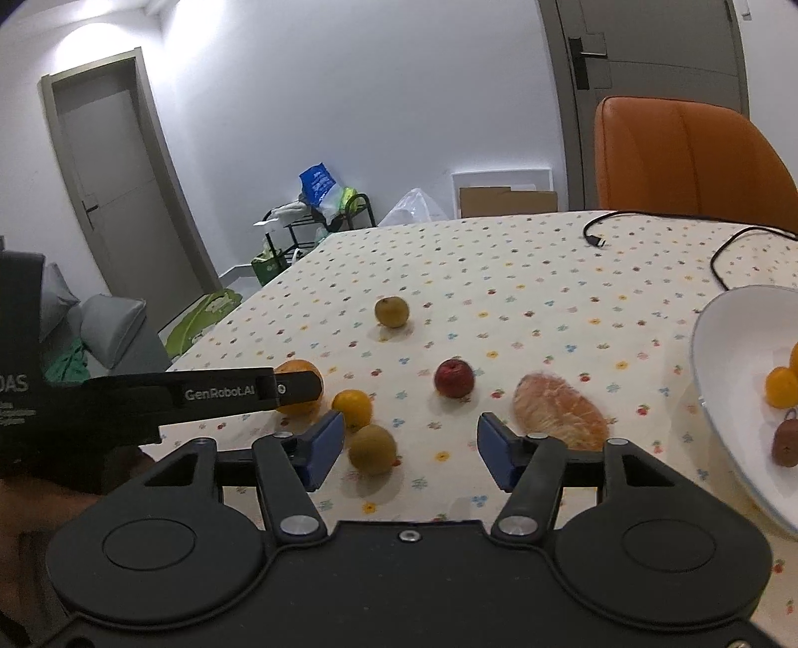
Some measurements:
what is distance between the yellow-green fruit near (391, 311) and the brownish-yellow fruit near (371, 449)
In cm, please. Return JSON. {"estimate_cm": 13.7}
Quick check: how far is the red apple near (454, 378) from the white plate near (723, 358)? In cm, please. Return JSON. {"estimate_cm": 17.2}
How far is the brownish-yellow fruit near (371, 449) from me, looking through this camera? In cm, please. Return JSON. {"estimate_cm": 18.5}
